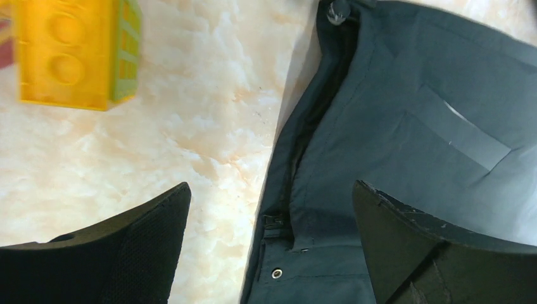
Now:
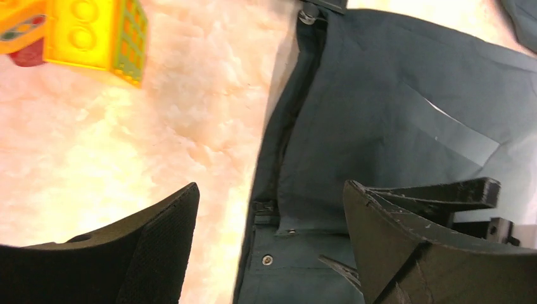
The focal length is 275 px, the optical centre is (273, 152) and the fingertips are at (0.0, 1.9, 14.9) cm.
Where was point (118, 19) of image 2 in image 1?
[114, 38]
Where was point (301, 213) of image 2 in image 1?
[315, 230]
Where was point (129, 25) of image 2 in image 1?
[126, 37]
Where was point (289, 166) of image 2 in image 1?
[302, 178]
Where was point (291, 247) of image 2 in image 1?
[302, 260]
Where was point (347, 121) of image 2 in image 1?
[366, 128]
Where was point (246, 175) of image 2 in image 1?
[255, 187]
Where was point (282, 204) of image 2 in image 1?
[295, 219]
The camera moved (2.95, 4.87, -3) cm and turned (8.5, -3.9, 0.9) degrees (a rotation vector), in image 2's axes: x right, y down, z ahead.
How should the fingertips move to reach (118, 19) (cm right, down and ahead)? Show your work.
Same point in image 1: (114, 38)
Lens distortion: small
Corrected for the turn = (114, 38) rotated by (-8.5, 3.9, -0.9) degrees = (143, 89)
Shift in y = 89 - 19 = 70 px
Pixels from centre = 89 - 152 = -63 px
Depth = (focal length × move down - pixels from centre × move ahead) / shift = (275 × 4.87 - (-63) × (-3)) / 70 = (1339.25 - 189) / 70 = 1150.25 / 70 = 16.4 cm
Right of the camera ≈ -9.4 cm
Down from the camera ≈ -8.0 cm
From the fingertips = (right, down, depth) - fingertips = (-9.4, -8.0, 16.4) - (0.0, 1.9, 14.9) = (-9.4, -9.9, 1.5) cm
Is that point where the fingertips would close? no
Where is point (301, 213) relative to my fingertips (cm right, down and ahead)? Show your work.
Same point in image 1: (315, 230)
Lens distortion: small
Corrected for the turn = (315, 230) rotated by (-8.5, 3.9, -0.9) degrees = (339, 277)
Shift in y = 277 - 213 = 64 px
Pixels from centre = 277 - 152 = 125 px
Depth = (focal length × move down - pixels from centre × move ahead) / shift = (275 × 4.87 - 125 × (-3)) / 64 = (1339.25 - (-375)) / 64 = 1714.25 / 64 = 26.8 cm
Right of the camera = (x - centre x) × depth / focal length = (301 - 273) × 26.8 / 275 = 2.7 cm
Down from the camera = (y - centre y) × depth / focal length = (213 - 152) × 26.8 / 275 = 5.9 cm
From the fingertips = (right, down, depth) - fingertips = (2.7, 5.9, 26.8) - (0.0, 1.9, 14.9) = (2.7, 4.0, 11.9) cm
Is that point where the fingertips would close? no
